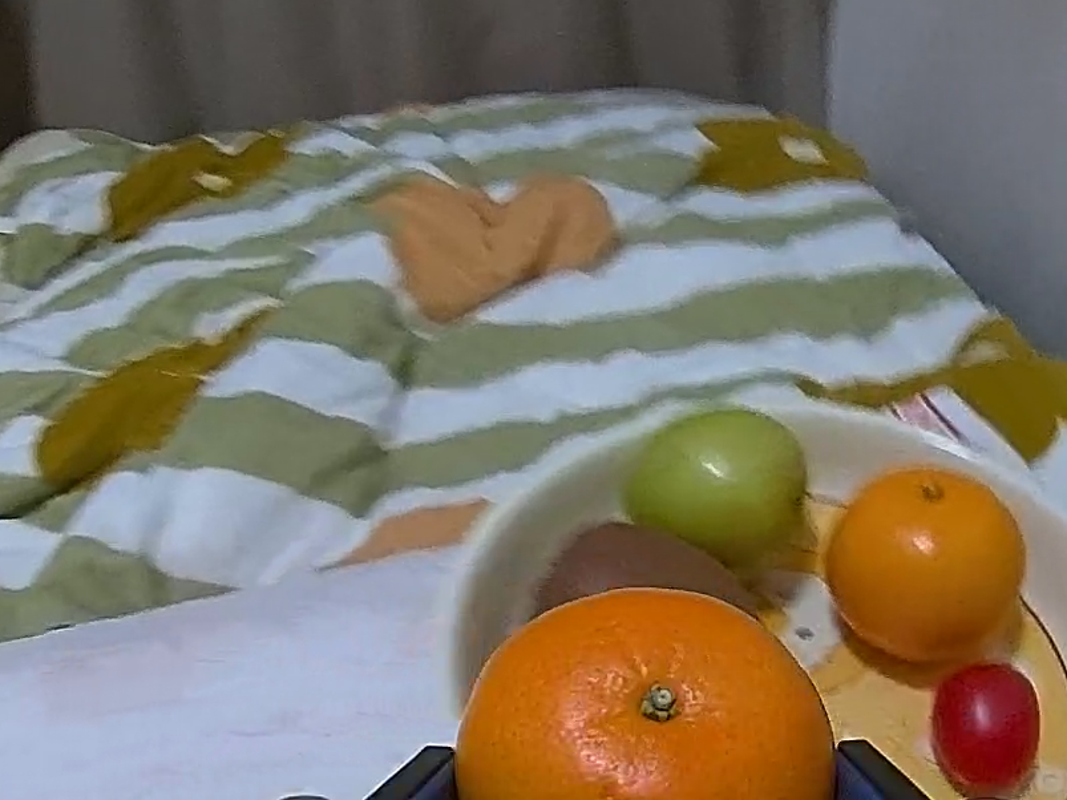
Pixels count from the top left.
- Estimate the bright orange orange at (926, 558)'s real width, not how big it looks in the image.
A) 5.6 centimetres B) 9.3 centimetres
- A)
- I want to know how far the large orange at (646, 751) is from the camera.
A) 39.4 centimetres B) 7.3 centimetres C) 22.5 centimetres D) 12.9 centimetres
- D)
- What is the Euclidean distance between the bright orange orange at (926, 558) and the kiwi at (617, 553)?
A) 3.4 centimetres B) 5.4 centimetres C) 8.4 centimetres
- C)
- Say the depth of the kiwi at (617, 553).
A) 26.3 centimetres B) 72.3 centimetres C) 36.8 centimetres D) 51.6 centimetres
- A)
